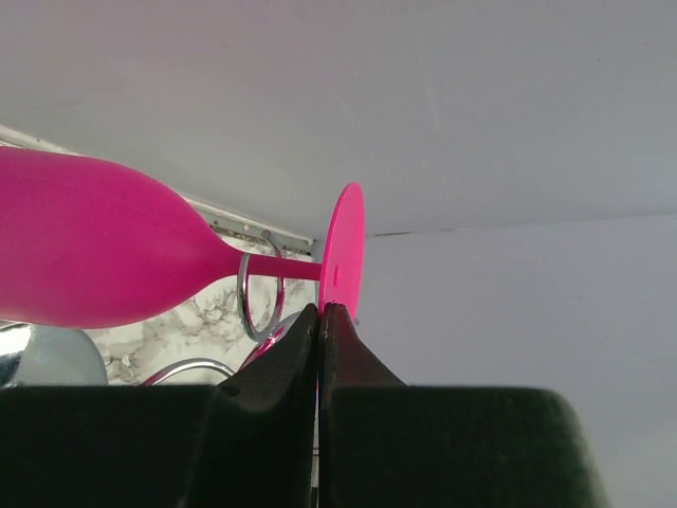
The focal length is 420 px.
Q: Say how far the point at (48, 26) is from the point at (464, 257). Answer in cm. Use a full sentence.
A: The real-world distance between the point at (48, 26) and the point at (464, 257) is approximately 76.3 centimeters.
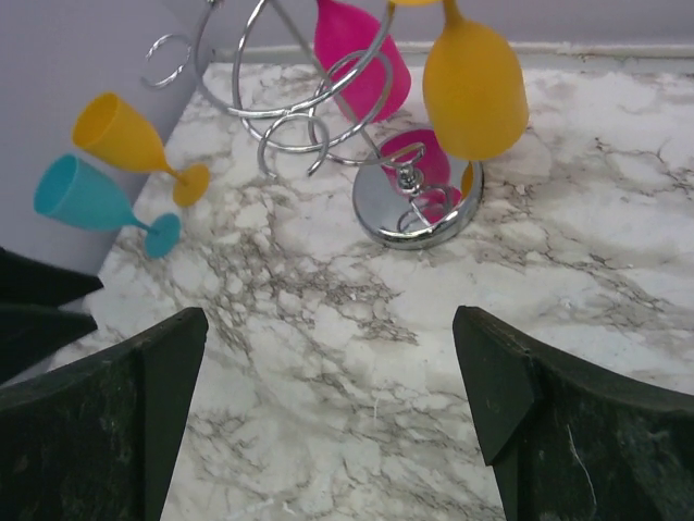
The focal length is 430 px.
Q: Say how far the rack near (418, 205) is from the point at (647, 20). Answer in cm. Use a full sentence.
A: The real-world distance between the rack near (418, 205) and the point at (647, 20) is approximately 27.9 centimeters.
